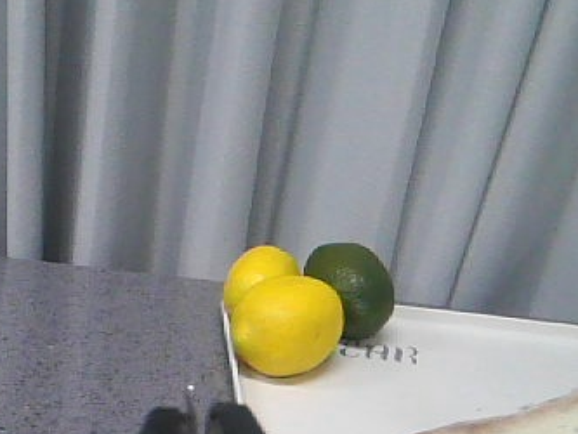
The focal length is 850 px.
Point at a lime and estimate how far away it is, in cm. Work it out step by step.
Location: (353, 268)
Edge pixels: (328, 243), (379, 328)
Size in pixels = sqrt((379 - 328)**2 + (328 - 243)**2) = 99 px
Physical size ~ 7.4 cm
Depth = focal length * physical size / size in pixels = 850 * 7.4 / 99 = 63.5 cm
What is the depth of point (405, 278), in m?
0.745
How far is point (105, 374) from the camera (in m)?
0.538
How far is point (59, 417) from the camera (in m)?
0.481
